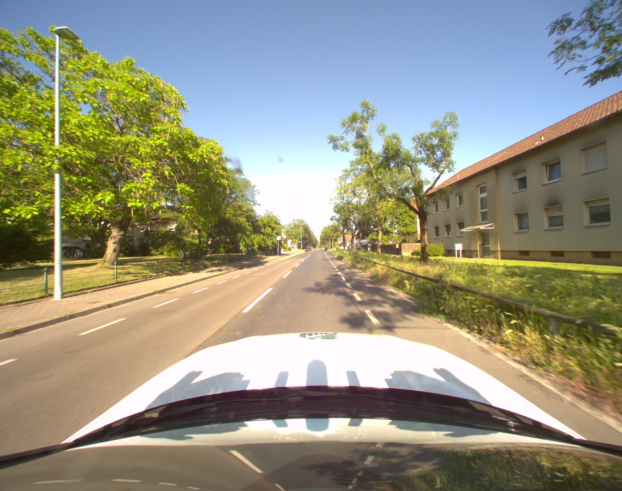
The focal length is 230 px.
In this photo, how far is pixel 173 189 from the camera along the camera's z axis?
39.7ft

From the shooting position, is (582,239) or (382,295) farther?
(582,239)

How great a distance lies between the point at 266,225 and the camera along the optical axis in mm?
36977

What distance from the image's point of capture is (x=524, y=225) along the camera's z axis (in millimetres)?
16010

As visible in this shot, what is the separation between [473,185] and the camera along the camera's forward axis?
19933mm

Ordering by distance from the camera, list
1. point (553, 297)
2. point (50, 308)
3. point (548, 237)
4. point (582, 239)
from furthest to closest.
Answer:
point (548, 237), point (582, 239), point (50, 308), point (553, 297)

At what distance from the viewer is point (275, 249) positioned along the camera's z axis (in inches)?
1782

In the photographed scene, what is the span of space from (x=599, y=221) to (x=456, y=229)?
10.8 metres

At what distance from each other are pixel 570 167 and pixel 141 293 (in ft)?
70.5

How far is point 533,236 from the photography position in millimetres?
15101

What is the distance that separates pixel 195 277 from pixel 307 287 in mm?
6578

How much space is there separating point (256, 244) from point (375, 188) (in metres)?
25.8

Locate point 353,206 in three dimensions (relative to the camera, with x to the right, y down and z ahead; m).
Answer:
(5.86, -5.66, 35.53)

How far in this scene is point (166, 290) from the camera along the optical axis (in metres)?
8.70

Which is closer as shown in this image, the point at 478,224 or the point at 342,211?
the point at 478,224

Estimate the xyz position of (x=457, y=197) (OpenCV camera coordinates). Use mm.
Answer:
(13782, -4424, 22527)

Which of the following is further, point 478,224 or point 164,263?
point 478,224

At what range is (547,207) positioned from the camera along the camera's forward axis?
14.2 m

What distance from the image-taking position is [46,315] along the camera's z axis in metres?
5.24

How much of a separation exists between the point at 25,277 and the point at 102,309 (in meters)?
5.63

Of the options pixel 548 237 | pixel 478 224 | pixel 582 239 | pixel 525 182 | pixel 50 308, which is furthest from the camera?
pixel 478 224

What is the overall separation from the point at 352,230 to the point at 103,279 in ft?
109

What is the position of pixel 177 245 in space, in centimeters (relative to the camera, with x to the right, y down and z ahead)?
(-1314, 14, 2225)
